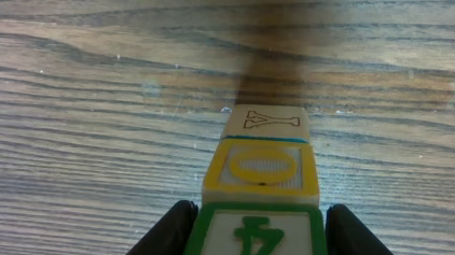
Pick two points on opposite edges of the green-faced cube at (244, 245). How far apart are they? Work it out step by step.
Real span: about 2.8 cm
Endpoints: (187, 245), (325, 245)
Apparent span = 325 - 187 = 138 px
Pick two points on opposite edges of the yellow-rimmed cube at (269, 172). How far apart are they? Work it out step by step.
Real span: about 2.8 cm
Endpoints: (209, 171), (316, 173)
Apparent span = sqrt((316 - 209)^2 + (173 - 171)^2) = 107 px
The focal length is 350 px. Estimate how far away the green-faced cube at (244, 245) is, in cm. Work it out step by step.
Depth = focal length * real span / apparent span = 350 * 2.8 / 138 = 7.1 cm
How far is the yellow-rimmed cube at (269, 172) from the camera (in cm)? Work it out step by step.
Depth = focal length * real span / apparent span = 350 * 2.8 / 107 = 9.2 cm
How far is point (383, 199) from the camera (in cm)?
15.5
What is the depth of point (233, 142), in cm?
10.8
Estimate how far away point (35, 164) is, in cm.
16.0
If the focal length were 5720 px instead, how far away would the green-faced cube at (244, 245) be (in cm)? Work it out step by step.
Depth = focal length * real span / apparent span = 5720 * 2.8 / 138 = 116.1 cm
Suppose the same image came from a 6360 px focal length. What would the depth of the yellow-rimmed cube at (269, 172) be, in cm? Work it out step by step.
Depth = focal length * real span / apparent span = 6360 * 2.8 / 107 = 166.4 cm
